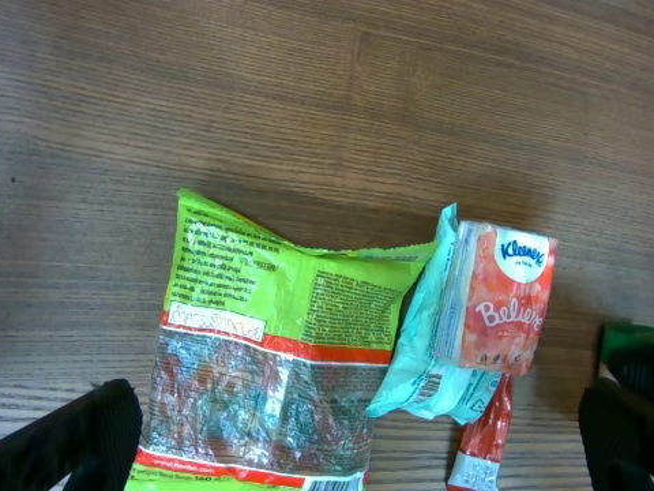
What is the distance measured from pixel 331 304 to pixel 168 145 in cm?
12.3

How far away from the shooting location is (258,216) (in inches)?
10.12

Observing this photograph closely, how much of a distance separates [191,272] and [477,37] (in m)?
0.227

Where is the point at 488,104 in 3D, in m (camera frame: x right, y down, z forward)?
(0.106, -0.092, 0.281)

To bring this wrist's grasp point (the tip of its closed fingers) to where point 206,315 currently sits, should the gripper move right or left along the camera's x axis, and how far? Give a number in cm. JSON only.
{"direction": "left", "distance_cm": 6.8}

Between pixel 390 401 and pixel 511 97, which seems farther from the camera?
pixel 511 97

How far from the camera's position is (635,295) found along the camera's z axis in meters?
0.311

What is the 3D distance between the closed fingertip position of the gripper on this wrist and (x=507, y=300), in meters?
0.142

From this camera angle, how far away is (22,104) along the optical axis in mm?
233

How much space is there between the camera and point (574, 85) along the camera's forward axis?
29.3 cm

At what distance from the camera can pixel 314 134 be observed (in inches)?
10.29

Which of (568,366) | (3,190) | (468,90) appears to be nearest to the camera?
(3,190)

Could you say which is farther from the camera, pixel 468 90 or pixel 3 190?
pixel 468 90

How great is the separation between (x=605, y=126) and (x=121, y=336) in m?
0.341

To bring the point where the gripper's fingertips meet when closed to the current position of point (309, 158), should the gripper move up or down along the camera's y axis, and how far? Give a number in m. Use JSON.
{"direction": "up", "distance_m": 0.085}

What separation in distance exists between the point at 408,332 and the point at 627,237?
0.642 feet

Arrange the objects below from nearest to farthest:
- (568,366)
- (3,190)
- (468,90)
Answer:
(3,190), (468,90), (568,366)

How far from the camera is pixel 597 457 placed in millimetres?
84

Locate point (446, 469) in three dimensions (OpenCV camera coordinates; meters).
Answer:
(0.080, 0.150, 0.289)

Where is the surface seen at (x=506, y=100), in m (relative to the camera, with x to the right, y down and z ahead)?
(0.119, -0.096, 0.284)

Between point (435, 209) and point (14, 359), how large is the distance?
0.246 m

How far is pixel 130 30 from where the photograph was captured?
0.241 metres

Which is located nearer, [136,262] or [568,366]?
[136,262]

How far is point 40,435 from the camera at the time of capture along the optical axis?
2.83 inches

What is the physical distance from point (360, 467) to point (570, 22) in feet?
1.052

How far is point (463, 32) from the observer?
0.276 metres

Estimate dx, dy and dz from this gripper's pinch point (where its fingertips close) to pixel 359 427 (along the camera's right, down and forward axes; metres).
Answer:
(0.011, 0.068, 0.151)
